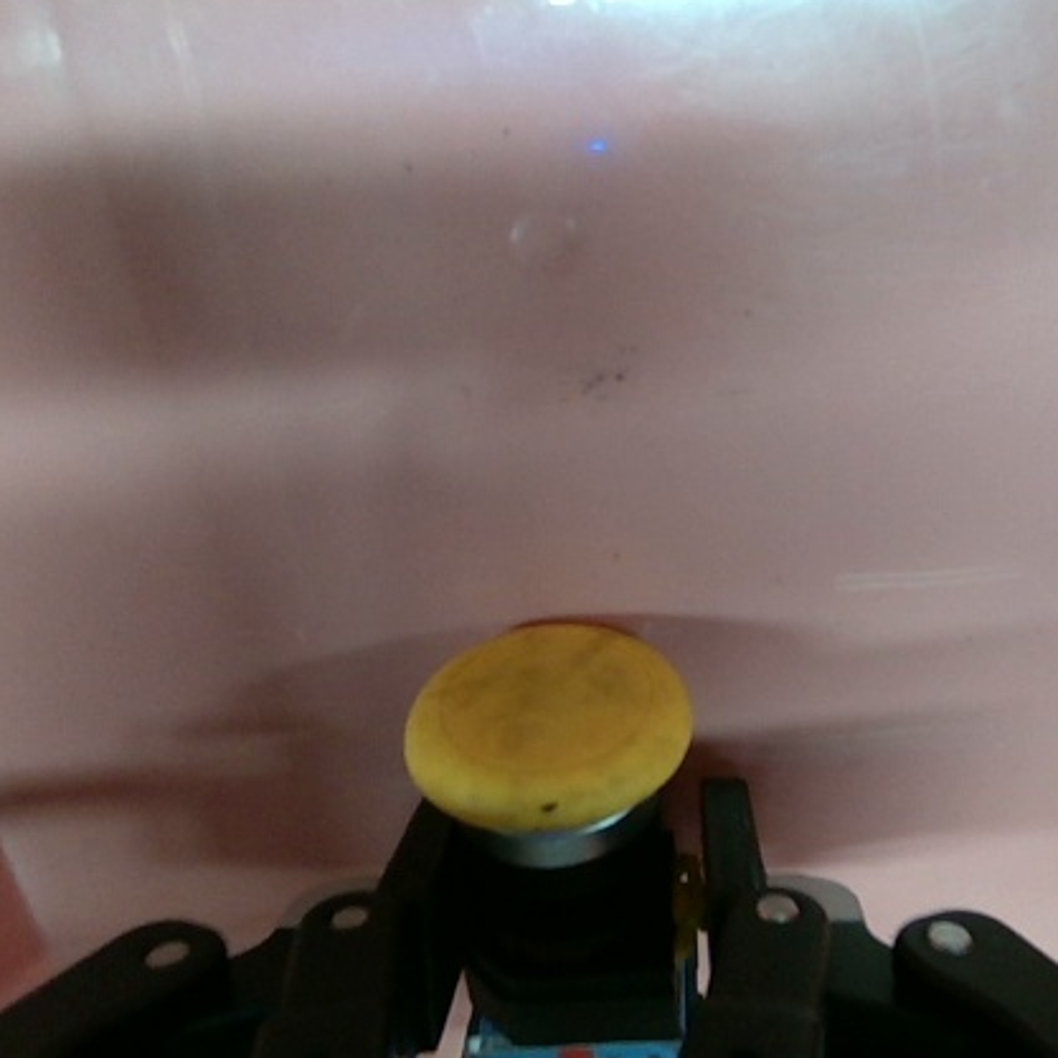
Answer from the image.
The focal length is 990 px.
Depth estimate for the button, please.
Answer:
~12.7 cm
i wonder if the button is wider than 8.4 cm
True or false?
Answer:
false
